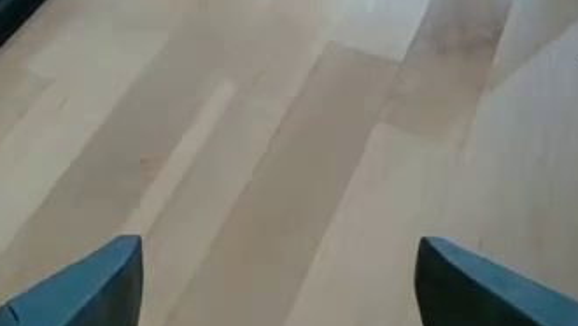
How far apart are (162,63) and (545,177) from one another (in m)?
0.222

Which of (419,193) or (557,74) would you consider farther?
(557,74)

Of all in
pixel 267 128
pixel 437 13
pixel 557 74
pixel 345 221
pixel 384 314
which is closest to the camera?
pixel 384 314

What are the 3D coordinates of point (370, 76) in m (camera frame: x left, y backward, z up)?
(-0.046, -0.339, 0.051)

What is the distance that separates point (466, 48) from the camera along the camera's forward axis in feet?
1.155

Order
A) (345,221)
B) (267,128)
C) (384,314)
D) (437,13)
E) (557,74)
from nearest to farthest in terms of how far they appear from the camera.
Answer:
(384,314) < (345,221) < (267,128) < (557,74) < (437,13)

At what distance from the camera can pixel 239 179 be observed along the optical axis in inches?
11.70

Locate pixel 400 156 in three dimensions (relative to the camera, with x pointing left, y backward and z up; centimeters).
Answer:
(-5.7, -30.7, 0.3)

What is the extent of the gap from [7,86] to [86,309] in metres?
0.305

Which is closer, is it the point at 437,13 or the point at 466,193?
the point at 466,193

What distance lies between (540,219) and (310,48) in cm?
15.9

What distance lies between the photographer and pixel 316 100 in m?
0.328

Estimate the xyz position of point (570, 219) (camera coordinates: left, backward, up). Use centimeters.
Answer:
(-13.4, -28.7, -2.7)

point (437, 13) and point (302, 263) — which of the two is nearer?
point (302, 263)

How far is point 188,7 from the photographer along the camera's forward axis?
1.223 ft

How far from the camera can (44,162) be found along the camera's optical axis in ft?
0.990

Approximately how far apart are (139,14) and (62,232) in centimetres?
16.2

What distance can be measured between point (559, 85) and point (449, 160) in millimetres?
86

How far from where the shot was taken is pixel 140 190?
0.960 feet

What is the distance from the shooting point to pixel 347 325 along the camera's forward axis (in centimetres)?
25.6

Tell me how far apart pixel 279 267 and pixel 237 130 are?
85 mm

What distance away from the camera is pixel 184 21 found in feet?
1.197

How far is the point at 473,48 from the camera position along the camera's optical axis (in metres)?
0.352
